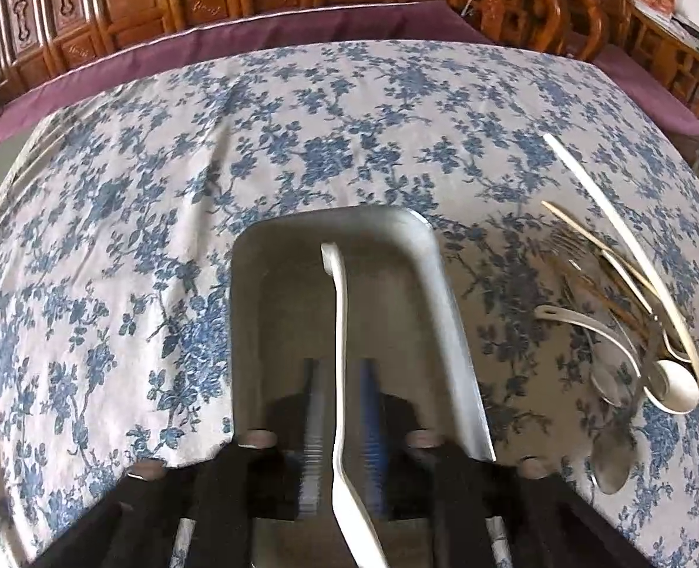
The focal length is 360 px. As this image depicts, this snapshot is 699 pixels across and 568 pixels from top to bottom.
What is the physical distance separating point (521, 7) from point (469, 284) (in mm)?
799

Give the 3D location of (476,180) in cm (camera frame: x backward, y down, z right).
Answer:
(-31.5, -9.6, 11.9)

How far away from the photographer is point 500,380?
0.224 m

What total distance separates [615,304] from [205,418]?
33.1 centimetres

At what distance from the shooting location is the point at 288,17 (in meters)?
0.800

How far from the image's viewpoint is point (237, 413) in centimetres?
16.8

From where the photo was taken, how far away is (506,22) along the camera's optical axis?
0.675 metres

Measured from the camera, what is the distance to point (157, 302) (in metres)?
0.250

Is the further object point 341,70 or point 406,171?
point 341,70

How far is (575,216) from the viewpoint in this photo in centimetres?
29.8

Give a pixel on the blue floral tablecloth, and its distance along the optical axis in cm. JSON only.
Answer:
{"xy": [106, 232], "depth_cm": 28.5}

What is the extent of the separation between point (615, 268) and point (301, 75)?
42.7 cm

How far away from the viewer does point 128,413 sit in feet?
0.678

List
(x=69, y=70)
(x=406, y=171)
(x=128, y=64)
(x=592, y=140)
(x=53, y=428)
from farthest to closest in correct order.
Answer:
(x=69, y=70), (x=128, y=64), (x=592, y=140), (x=406, y=171), (x=53, y=428)

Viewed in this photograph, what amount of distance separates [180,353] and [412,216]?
18.2 cm

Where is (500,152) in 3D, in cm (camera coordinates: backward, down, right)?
(-33.9, -13.7, 15.9)

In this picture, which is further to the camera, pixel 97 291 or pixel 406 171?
pixel 406 171

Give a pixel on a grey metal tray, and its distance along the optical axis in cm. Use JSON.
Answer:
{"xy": [450, 303], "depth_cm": 19.3}

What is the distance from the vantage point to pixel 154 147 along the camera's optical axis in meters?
0.346

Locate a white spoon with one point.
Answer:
[341,350]
